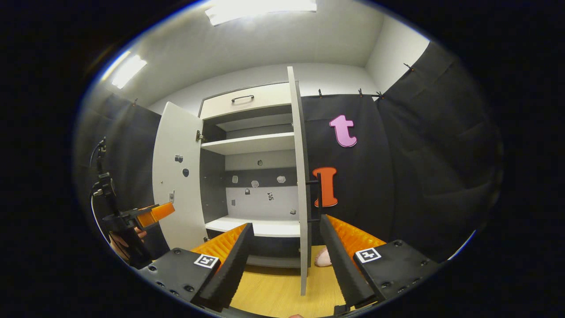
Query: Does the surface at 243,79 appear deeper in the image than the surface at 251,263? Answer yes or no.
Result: yes
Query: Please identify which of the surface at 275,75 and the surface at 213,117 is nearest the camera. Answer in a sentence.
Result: Checking the surface at 275,75 against the surface at 213,117, the one with less depth is the surface at 213,117.
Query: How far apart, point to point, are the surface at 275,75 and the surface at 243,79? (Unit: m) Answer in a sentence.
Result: The 3D distance between the surface at 275,75 and the surface at 243,79 comes to 0.50 m.
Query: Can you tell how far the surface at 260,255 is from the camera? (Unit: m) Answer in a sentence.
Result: The distance from the camera to the surface at 260,255 is 0.51 m.
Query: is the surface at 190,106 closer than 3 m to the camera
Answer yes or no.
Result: yes
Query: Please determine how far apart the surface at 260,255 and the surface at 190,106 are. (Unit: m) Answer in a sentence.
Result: The distance from the surface at 260,255 to the surface at 190,106 is 2.55 m.
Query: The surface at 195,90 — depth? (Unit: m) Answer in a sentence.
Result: From the lens, the surface at 195,90 is about 1.94 m away.
